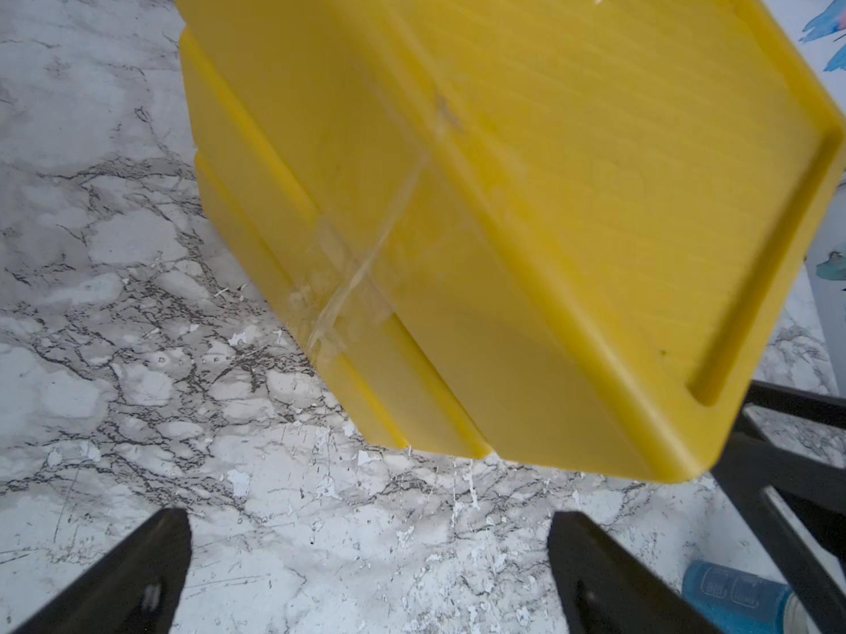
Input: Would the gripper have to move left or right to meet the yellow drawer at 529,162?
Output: Right, that's it.
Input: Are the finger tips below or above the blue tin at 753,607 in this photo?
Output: The finger tips appear above the blue tin at 753,607 in the photo.
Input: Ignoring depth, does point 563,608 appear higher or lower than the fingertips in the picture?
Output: In the picture, point 563,608 appears lower than the fingertips.
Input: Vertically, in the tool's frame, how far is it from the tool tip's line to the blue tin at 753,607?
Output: 9.7 inches down in the wrist view.
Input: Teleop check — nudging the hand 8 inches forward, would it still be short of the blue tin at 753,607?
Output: no
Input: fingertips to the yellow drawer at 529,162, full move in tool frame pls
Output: Shift 1.5 inches right, 3.0 inches up and 1.4 inches forward.
